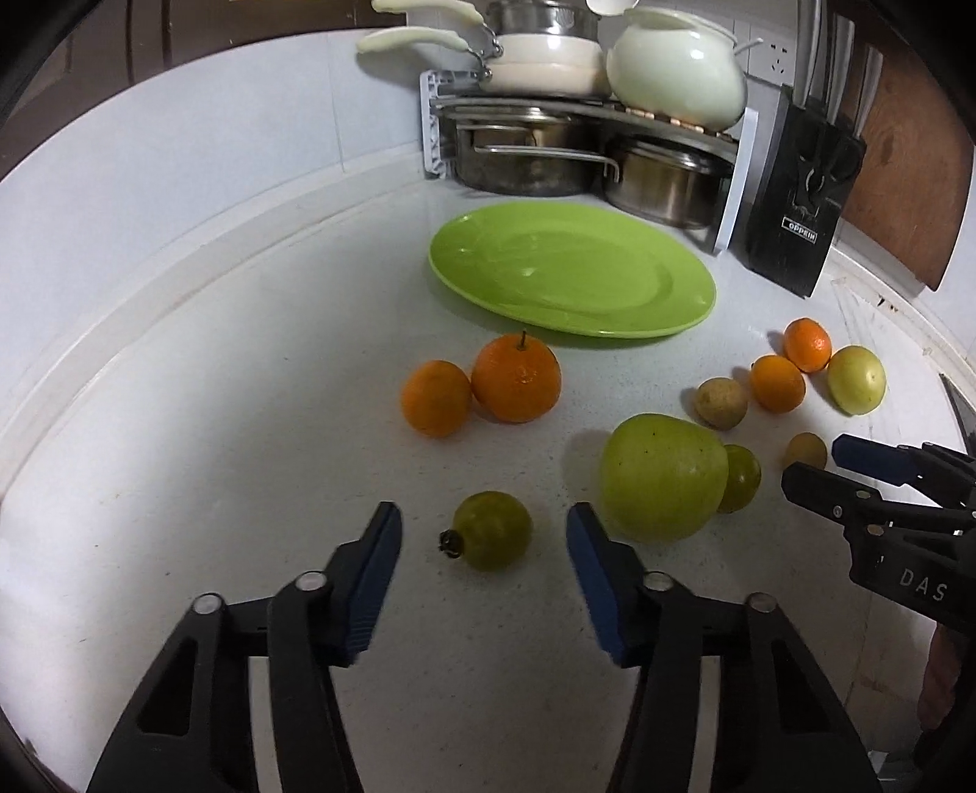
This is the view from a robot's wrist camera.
gripper opening for the small olive-green fruit (inches):
1.1
the small olive-green fruit camera distance (inches):
4.7
